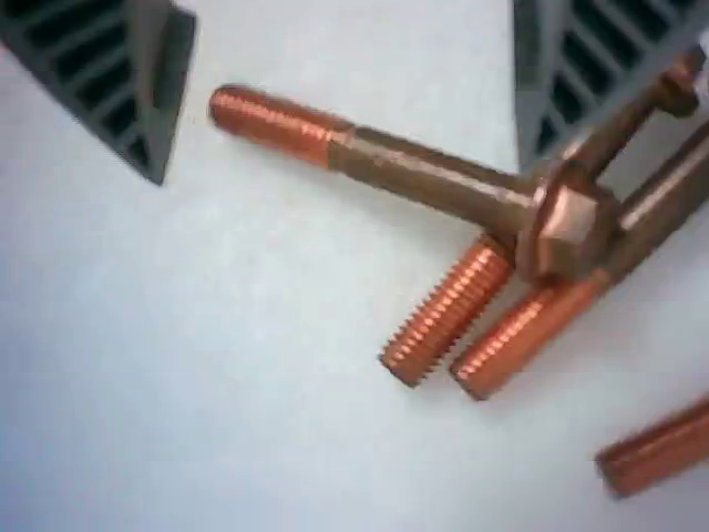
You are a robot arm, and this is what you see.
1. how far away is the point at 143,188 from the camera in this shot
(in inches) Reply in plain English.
The distance from the camera to the point at 143,188 is 7.1 inches.
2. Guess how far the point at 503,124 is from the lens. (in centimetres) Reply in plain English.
The camera is separated from the point at 503,124 by 18.0 centimetres.
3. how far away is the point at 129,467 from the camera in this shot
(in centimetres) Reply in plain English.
The distance from the camera to the point at 129,467 is 21.2 centimetres.
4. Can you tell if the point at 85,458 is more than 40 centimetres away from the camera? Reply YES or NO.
NO.
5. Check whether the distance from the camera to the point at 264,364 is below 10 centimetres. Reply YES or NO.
NO.
